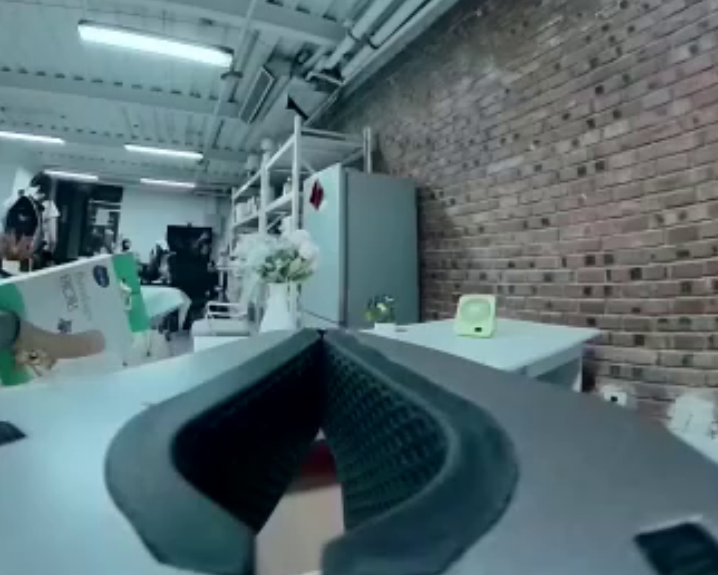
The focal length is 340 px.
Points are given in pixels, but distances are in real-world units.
Can you measure the spot at (391, 108) to the spot at (105, 34)?
=> 226 cm
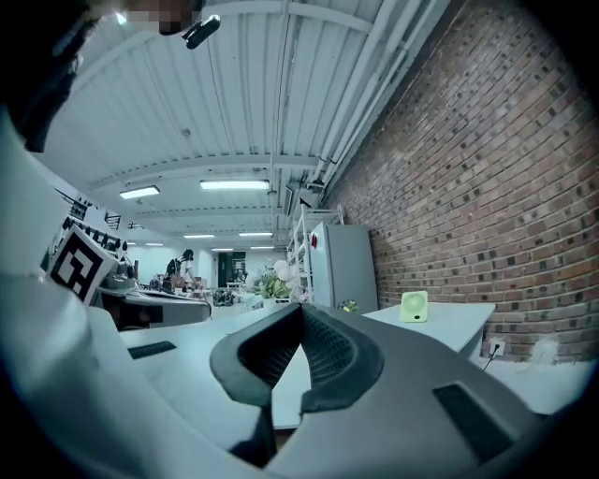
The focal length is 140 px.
Can you measure the spot at (408, 156) to the spot at (374, 159)?
=> 47 cm
